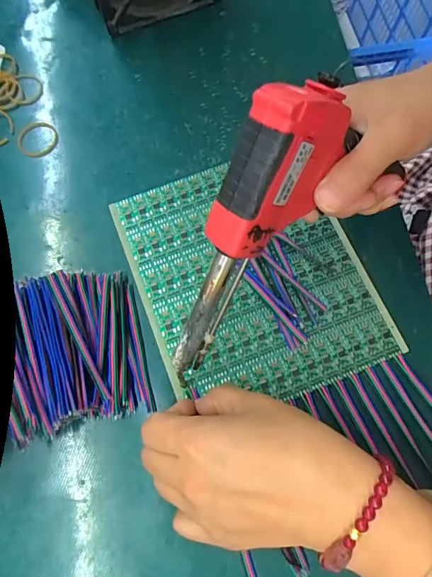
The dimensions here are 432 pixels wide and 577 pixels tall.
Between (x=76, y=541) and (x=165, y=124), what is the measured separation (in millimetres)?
323

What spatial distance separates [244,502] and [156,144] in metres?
0.284

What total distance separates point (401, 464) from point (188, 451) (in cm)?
14.3

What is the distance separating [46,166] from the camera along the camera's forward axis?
345 millimetres

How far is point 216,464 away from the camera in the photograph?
210mm

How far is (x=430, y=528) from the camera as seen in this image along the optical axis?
0.194 metres

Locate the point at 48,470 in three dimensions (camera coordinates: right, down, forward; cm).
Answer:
(-11.2, 12.1, 27.6)

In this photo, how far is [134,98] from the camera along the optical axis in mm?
372

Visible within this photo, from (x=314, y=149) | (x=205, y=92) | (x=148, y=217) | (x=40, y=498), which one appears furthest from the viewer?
(x=205, y=92)

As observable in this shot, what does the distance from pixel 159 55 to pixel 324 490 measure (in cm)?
37.9

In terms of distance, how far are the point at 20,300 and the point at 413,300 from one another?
0.925 ft

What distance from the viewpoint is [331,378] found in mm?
289

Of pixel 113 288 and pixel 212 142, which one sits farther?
pixel 212 142

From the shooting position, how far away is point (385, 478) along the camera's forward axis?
0.197 metres

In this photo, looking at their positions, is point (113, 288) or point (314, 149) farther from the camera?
point (113, 288)

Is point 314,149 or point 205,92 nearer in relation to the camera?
point 314,149

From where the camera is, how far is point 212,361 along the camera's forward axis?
0.297 meters

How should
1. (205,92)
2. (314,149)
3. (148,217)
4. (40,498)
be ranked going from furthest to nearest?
(205,92) > (148,217) > (40,498) > (314,149)

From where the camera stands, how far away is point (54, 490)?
0.272 meters

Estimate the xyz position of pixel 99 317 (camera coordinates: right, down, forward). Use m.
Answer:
(-0.084, 0.021, 0.298)

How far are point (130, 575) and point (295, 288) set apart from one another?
217 millimetres

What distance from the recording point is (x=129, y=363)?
296 millimetres

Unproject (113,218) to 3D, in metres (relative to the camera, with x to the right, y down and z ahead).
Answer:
(-0.083, -0.057, 0.335)
